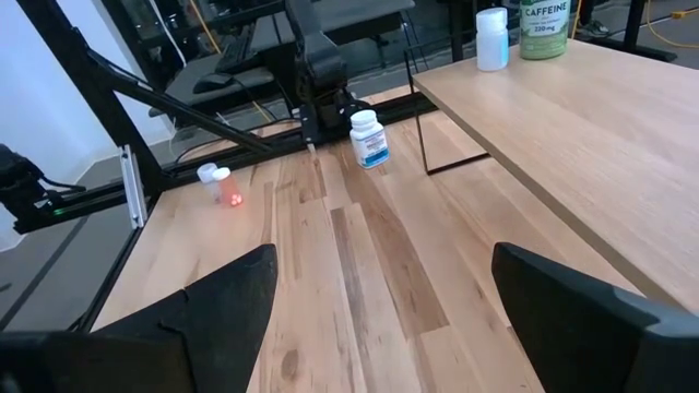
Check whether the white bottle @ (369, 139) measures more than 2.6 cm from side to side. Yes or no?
yes
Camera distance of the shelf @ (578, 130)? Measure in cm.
26.5 cm
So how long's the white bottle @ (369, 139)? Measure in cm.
9.1 cm
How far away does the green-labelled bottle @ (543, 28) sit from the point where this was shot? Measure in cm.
37.5 cm
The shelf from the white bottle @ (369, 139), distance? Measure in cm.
31.7 cm
